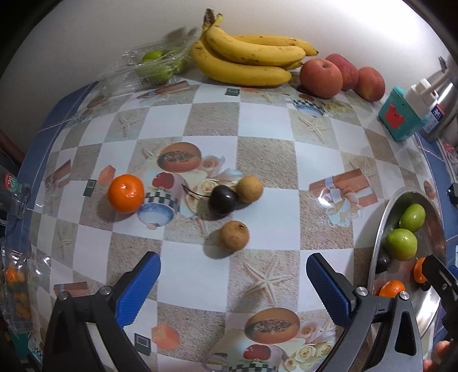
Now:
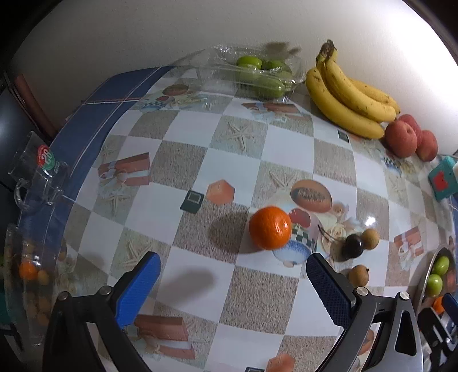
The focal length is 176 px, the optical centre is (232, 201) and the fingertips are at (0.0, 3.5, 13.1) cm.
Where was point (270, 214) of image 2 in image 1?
[117, 182]
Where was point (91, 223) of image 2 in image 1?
[42, 222]
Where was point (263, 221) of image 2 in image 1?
[111, 188]
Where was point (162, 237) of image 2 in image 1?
[73, 219]
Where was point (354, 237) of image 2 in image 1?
[217, 189]
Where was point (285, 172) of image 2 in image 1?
[155, 143]
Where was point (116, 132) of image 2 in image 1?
[54, 150]
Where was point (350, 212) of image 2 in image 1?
[227, 164]
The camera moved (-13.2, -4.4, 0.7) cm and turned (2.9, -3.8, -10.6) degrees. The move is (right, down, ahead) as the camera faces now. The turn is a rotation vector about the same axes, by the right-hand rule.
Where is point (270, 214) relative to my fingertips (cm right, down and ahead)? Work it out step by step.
Match in image 1: (117, 182)
Lens distortion: too large to triangulate
Depth ~ 14.7 cm
Right of the camera = (x - centre x) * depth / focal length = (270 - 232) * 14.7 / 176 = 3.2 cm
Down from the camera = (y - centre y) * depth / focal length = (214 - 201) * 14.7 / 176 = 1.1 cm
From the fingertips = (right, down, depth) - fingertips = (3.2, 1.1, 14.7) - (0.0, 3.5, 13.1) = (3.2, -2.4, 1.6) cm
Is that point where the fingertips would close? no
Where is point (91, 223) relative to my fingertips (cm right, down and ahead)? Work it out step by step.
Match in image 1: (42, 222)
Lens distortion: too large to triangulate
Depth ~ 17.7 cm
Right of the camera ~ -18.6 cm
Down from the camera ~ 2.9 cm
From the fingertips = (right, down, depth) - fingertips = (-18.6, 2.9, 17.7) - (0.0, 3.5, 13.1) = (-18.6, -0.6, 4.6) cm
Is that point where the fingertips would close? no
